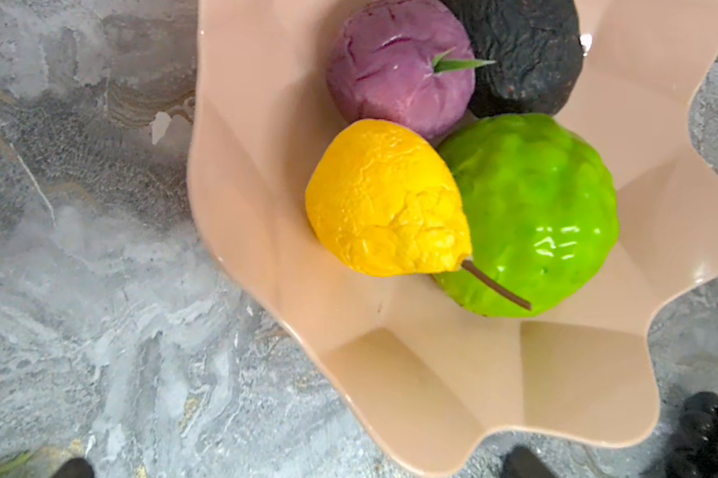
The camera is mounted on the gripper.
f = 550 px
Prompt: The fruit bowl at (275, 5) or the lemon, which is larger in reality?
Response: fruit bowl

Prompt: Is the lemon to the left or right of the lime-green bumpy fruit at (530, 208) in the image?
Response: left

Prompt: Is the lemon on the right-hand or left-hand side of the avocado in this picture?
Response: left

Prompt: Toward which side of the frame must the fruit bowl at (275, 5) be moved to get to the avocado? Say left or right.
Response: right

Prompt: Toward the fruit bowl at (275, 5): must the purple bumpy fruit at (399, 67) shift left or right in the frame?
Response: left

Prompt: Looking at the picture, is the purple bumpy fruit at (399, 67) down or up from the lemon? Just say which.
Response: up

